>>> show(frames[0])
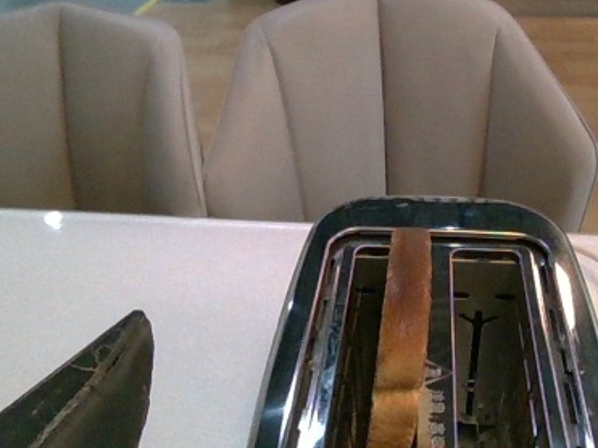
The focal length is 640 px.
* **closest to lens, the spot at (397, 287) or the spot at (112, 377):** spot at (112, 377)
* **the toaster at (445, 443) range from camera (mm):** 249
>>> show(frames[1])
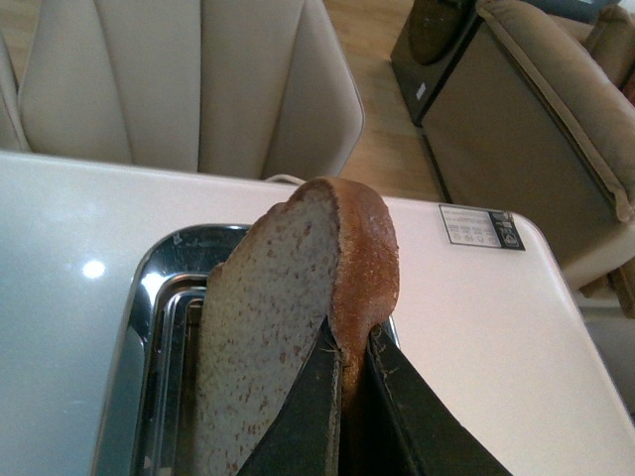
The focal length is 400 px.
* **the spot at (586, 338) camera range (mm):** 549
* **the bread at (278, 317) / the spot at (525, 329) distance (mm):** 503
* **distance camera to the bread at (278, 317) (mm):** 125
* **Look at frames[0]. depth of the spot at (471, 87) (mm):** 823
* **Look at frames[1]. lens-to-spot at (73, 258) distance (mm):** 406
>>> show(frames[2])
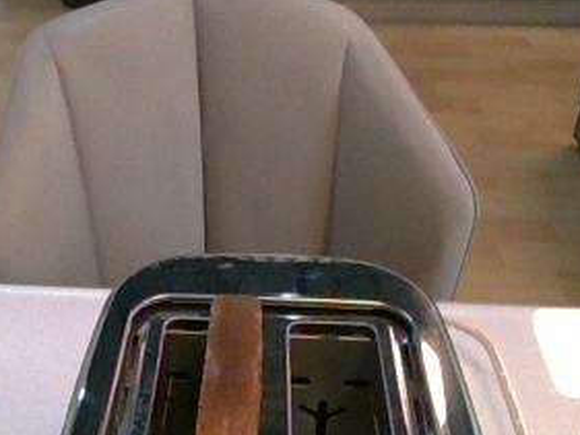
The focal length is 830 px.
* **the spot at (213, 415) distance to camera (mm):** 259
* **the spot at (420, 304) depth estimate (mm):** 368
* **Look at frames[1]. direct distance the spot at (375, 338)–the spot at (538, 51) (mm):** 1590
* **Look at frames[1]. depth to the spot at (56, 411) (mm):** 327
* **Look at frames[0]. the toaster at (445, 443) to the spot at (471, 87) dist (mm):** 655
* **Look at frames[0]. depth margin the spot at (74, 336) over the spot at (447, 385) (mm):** 327
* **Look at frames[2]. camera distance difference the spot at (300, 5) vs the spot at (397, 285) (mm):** 491
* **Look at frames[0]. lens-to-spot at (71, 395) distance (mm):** 82
